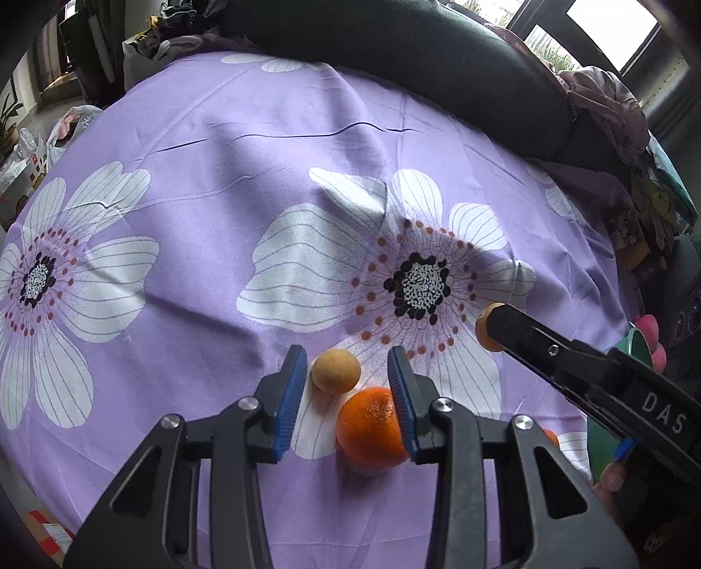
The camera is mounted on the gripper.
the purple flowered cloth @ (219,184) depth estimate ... 0.18 m.
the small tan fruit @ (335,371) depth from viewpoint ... 0.13 m.
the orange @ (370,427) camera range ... 0.11 m.
